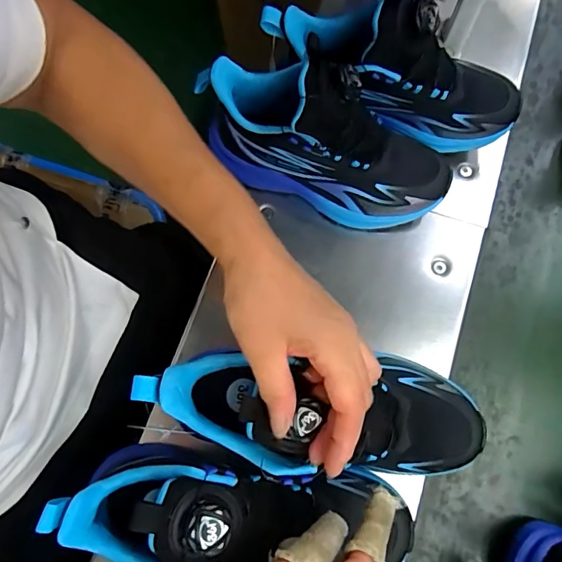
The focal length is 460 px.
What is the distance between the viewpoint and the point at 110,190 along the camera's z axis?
634 mm

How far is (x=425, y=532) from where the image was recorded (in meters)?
0.387

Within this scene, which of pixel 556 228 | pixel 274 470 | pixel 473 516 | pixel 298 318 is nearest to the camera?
pixel 298 318

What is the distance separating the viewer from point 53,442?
376 mm

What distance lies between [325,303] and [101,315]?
25.7 cm

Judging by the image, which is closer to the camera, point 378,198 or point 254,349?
point 254,349

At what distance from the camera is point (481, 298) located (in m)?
0.438

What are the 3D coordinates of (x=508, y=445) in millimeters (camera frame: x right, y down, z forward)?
(206, 149, 415)

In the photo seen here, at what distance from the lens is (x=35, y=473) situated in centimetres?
37.3

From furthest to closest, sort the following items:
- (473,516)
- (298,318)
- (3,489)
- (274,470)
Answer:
(473,516) → (3,489) → (274,470) → (298,318)

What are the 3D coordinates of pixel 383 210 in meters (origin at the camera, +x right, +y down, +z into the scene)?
(0.093, -0.064, 0.415)

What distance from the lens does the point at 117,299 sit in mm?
437

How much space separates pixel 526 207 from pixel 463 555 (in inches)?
13.13

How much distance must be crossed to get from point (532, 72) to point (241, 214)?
1.475 ft

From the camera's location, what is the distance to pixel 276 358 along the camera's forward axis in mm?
256

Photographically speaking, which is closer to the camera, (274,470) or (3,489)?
(274,470)

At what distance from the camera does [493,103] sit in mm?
413

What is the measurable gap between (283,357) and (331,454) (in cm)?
6.2

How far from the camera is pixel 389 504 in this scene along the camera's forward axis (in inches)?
10.84

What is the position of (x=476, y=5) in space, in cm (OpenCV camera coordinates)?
(18.4, -26.0, 43.3)

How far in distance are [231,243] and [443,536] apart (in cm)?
31.7

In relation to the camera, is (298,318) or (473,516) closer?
(298,318)

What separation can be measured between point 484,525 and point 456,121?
1.160 feet
